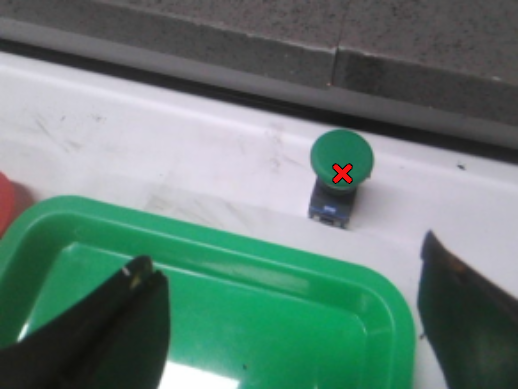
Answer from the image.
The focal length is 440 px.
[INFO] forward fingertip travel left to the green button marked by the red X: 14.0 cm
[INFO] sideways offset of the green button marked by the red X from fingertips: Right: 3.1 cm
